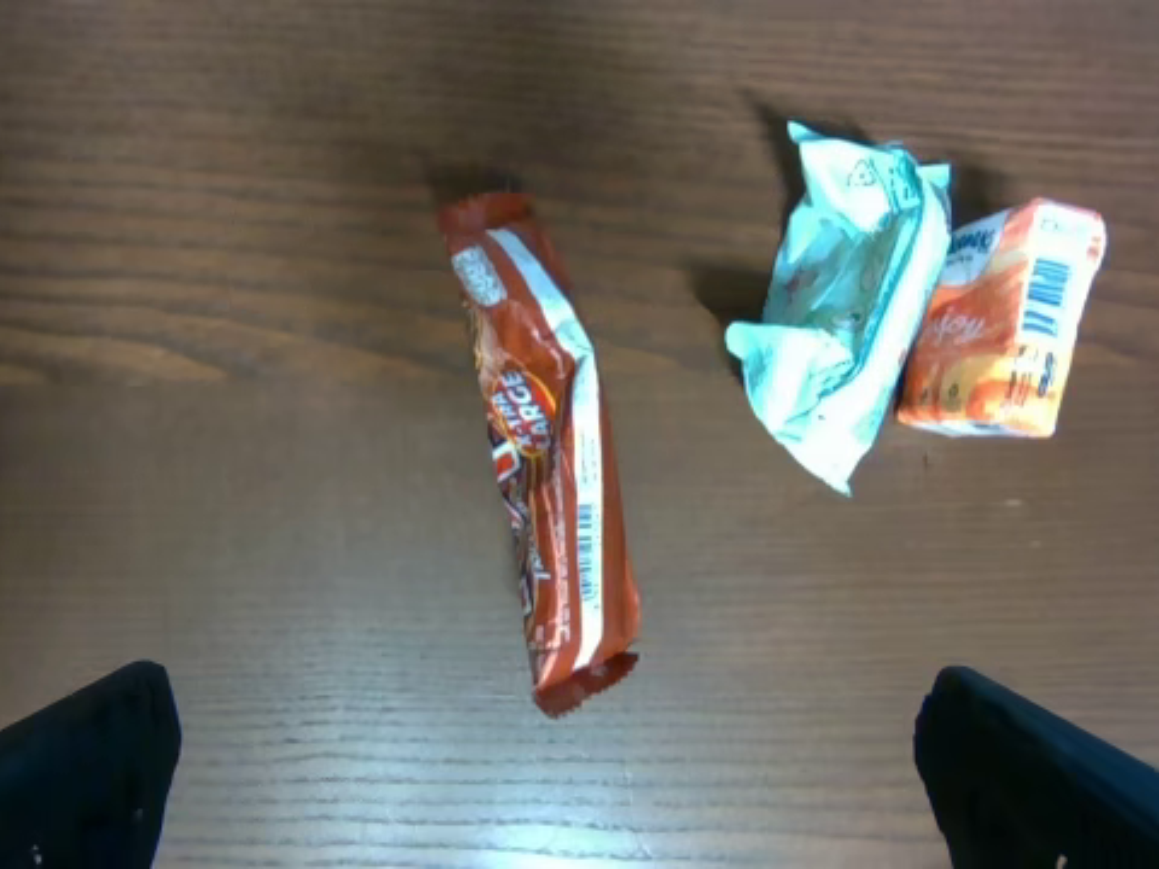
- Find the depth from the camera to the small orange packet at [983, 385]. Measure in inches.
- Relative to the camera, the small orange packet at [983, 385] sits at a depth of 9.8 inches.
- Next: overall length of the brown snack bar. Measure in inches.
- The true length of the brown snack bar, not its pixel size, is 6.6 inches.
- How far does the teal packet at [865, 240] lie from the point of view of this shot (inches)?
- The teal packet at [865, 240] is at a depth of 10.1 inches.
